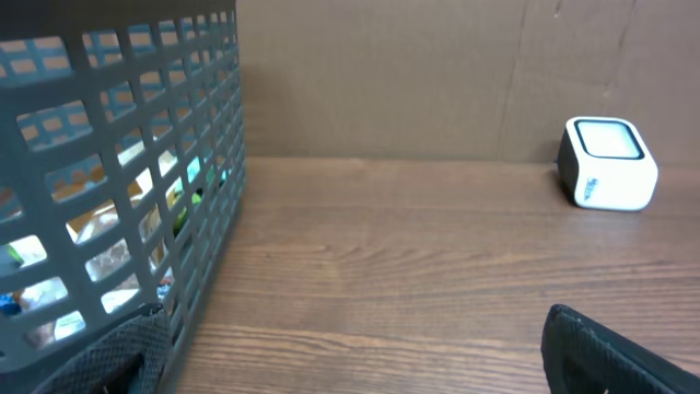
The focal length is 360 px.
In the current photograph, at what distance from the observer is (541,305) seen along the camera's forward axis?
0.33 metres

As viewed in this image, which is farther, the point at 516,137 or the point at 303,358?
the point at 516,137

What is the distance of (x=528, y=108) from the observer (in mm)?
571

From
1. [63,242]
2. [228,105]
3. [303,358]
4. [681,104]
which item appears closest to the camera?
[63,242]

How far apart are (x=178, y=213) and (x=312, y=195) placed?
29.2 cm

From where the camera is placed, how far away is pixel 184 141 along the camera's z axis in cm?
25.9

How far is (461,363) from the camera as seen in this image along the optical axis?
277 mm

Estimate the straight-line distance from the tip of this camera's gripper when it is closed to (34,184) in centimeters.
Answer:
12.4

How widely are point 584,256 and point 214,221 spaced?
15.25 inches

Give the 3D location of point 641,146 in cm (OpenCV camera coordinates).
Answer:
(38.4, -6.9, 46.5)

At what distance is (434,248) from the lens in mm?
404

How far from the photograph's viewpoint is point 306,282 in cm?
36.0

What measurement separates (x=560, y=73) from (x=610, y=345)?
0.59m

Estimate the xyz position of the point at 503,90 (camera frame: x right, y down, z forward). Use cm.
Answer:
(24.2, -17.2, 56.3)

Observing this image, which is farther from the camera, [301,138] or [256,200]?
[301,138]

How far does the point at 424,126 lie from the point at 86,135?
0.53 metres

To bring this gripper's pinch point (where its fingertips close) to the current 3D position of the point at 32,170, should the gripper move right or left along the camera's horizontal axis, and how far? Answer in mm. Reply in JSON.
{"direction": "left", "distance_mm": 113}

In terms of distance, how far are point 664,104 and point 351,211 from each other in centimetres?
51.6

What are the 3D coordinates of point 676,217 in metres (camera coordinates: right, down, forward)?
(0.414, 0.024, 0.448)

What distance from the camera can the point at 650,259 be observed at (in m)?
0.38

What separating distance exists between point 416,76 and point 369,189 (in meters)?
0.20

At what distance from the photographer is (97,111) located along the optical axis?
0.481 feet

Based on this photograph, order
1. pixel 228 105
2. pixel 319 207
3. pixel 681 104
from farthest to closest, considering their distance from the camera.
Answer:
pixel 681 104 → pixel 319 207 → pixel 228 105

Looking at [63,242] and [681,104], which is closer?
[63,242]

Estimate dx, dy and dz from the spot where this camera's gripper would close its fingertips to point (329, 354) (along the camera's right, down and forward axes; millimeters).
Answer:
(-17, 92, 192)

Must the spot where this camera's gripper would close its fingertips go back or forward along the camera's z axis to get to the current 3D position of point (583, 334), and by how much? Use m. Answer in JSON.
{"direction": "back", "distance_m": 0.020}

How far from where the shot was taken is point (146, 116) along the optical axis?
0.603 ft
